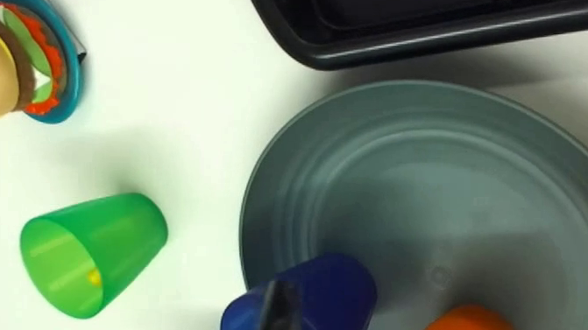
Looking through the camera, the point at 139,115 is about 47.3 centimetres away.
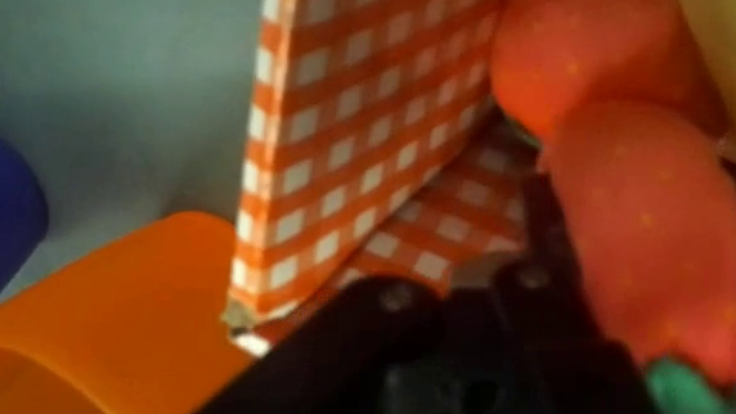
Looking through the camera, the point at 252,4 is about 25.3 centimetres away.
